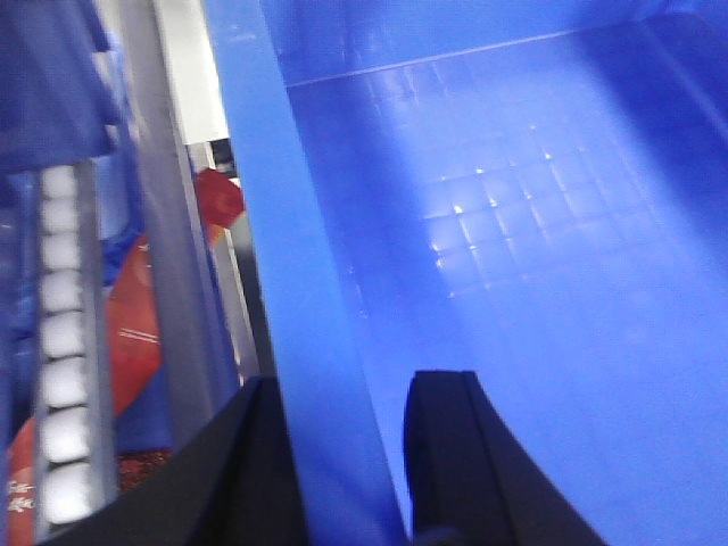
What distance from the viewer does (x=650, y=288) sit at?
27.7 cm

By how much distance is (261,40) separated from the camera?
19.2cm

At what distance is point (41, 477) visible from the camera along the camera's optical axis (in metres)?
0.340

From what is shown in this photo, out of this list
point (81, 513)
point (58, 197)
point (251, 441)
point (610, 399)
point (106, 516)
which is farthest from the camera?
point (58, 197)

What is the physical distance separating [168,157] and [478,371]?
11.19 inches

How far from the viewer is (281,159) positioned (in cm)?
16.2

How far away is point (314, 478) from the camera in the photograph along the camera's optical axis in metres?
0.094

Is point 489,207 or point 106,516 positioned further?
point 489,207

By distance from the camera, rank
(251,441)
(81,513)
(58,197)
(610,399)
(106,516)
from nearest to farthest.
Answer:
(106,516) < (251,441) < (610,399) < (81,513) < (58,197)

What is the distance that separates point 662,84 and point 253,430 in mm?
360

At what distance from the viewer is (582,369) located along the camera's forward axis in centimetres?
25.5

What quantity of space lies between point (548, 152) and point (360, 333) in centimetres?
14.7

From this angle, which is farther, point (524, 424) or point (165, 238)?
point (165, 238)

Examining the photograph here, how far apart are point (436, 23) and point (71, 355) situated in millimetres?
331

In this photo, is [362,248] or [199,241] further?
[199,241]

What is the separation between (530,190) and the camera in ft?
0.998

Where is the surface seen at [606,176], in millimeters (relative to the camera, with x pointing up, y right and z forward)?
(40, 144, 318)

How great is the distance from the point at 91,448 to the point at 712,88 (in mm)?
455

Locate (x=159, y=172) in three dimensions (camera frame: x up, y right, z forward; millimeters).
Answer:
(57, -143, 422)

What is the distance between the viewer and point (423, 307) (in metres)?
0.281

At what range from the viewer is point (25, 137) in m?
0.444

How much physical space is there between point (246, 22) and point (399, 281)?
0.483 ft

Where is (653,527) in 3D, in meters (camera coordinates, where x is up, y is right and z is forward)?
(-0.122, 0.132, 0.246)
